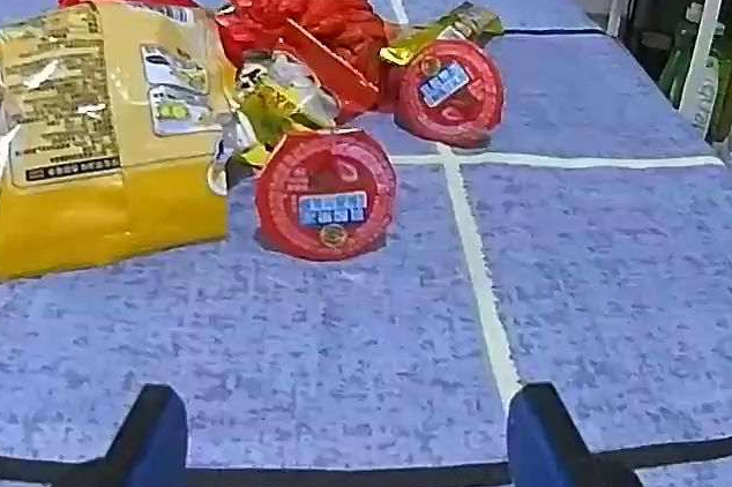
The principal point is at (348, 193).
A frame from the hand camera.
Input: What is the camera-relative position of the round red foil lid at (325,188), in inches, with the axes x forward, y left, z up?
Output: 9.1, 0.2, 0.3
